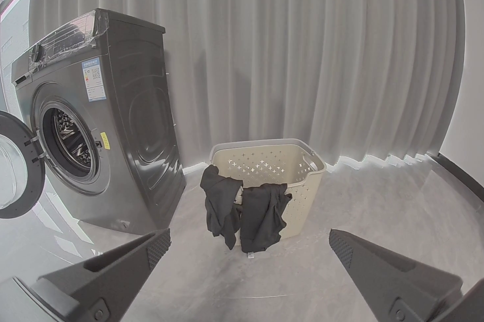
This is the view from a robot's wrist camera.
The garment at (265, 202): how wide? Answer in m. 0.122 metres
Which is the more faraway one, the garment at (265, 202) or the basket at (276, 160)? the basket
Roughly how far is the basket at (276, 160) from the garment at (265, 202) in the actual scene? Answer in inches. 11.6 inches
